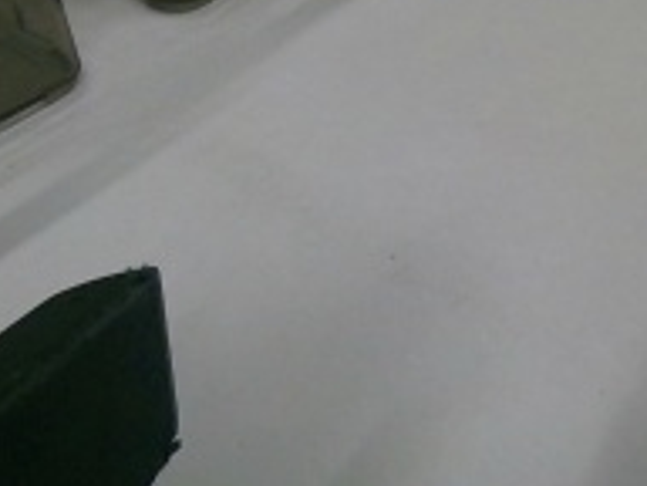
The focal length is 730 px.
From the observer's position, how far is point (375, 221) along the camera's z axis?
0.172 m

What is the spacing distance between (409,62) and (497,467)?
122mm

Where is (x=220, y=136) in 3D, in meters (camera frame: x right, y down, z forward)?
(-0.024, -0.026, 0.190)

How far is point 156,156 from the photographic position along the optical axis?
18.5 centimetres

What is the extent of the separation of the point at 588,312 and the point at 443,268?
0.111ft

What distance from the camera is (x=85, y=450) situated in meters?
0.076

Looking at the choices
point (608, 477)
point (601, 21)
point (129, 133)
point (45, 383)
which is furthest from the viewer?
point (601, 21)

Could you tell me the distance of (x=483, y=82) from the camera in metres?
0.206

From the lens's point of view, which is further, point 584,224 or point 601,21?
point 601,21

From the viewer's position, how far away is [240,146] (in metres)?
0.187

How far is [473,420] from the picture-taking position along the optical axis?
0.139 meters

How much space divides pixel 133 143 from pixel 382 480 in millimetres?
103

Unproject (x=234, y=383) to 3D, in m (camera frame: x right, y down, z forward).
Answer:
(-0.016, 0.027, 0.146)

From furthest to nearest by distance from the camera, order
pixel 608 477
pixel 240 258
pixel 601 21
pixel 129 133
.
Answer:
pixel 601 21, pixel 129 133, pixel 240 258, pixel 608 477

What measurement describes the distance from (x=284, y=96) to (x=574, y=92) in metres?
0.082

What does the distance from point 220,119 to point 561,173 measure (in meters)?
0.088

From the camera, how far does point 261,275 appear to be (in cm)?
16.2

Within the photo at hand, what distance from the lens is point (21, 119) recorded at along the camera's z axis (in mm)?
192

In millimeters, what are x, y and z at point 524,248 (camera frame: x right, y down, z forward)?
(47, 1, 167)

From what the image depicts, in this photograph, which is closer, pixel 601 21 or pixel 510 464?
pixel 510 464

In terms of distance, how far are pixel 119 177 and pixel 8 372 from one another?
0.377ft

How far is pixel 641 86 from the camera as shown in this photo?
20.7cm

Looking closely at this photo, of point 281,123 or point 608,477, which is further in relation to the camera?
point 281,123
